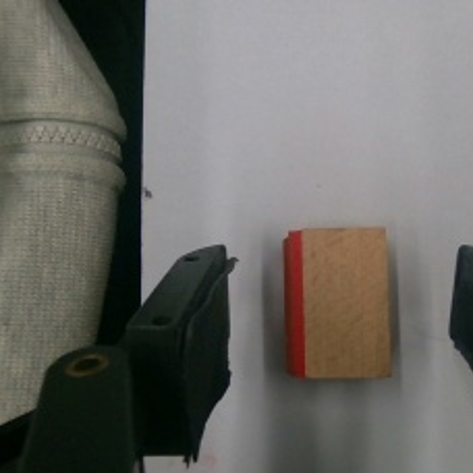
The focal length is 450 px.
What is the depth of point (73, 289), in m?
0.144
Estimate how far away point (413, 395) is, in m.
0.120
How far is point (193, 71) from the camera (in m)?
0.130
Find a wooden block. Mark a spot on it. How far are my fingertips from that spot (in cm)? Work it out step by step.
Where the fingertips would meet: at (339, 275), depth ≈ 11.2 cm
Wooden block: at (339, 303), depth ≈ 10.3 cm
Forward = object depth − fingertip depth = 10.3 − 11.2 = -0.9 cm
Right of the fingertips ≈ -0.1 cm
Down from the fingertips ≈ 0.6 cm
Total distance = √(forward² + right² + down²) = √((-0.9)² + (-0.1)² + 0.6²) = 1.1 cm
